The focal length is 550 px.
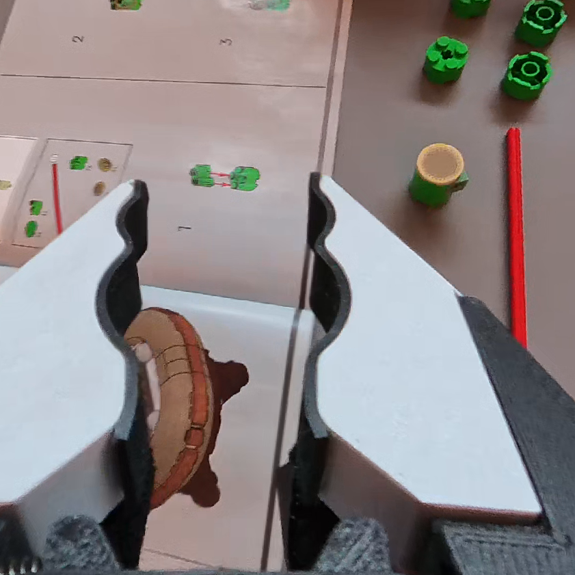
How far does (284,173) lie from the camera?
0.23 metres

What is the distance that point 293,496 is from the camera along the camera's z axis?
0.659 feet

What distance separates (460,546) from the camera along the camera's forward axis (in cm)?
6.4

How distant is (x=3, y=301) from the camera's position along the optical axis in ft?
0.29

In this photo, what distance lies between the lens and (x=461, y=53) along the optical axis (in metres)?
0.22

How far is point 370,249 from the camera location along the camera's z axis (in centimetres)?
10.6
